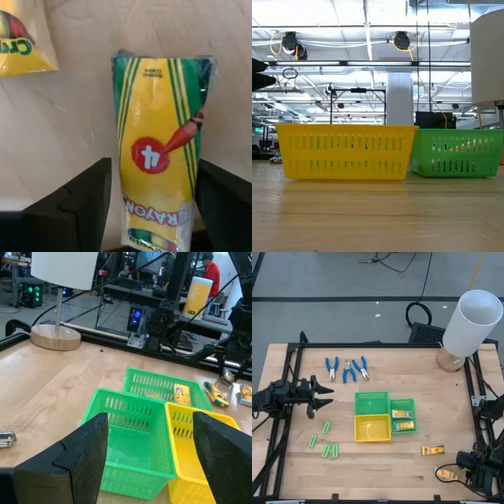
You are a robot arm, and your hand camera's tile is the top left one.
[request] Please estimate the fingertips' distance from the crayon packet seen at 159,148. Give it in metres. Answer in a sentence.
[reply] The crayon packet seen at 159,148 sits 0.032m from the gripper's fingertips.
